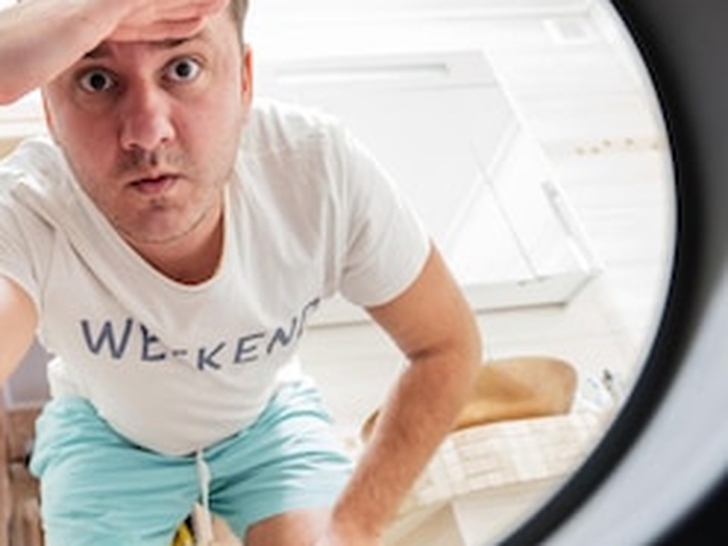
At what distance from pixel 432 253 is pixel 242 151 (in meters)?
0.28

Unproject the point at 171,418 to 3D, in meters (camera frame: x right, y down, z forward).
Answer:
(-0.22, 0.17, 1.18)

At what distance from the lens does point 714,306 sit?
1.03 ft

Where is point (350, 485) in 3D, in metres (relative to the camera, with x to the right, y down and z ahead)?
(-0.01, 0.23, 1.14)

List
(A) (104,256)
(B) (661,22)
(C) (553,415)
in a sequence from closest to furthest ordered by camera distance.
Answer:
(B) (661,22) → (A) (104,256) → (C) (553,415)

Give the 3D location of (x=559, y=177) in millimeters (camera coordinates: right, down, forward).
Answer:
(403, -197, 2364)

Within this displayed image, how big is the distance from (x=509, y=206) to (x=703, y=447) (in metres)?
2.06

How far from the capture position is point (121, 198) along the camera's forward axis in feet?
3.39

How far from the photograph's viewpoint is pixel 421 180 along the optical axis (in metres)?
2.33

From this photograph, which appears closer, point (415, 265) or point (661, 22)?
point (661, 22)

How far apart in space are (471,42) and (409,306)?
1472mm

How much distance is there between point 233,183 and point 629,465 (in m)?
0.88

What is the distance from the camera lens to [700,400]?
0.95ft

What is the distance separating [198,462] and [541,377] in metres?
0.93

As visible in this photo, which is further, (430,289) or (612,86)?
(612,86)

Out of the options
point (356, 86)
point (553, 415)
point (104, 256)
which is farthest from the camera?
point (356, 86)

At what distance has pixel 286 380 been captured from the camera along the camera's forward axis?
1405 mm

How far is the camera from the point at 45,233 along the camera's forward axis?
41.3 inches

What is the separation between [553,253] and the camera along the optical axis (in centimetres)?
221

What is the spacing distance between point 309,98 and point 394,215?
3.58ft

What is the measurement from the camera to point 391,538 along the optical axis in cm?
169

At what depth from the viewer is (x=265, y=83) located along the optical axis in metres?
2.26
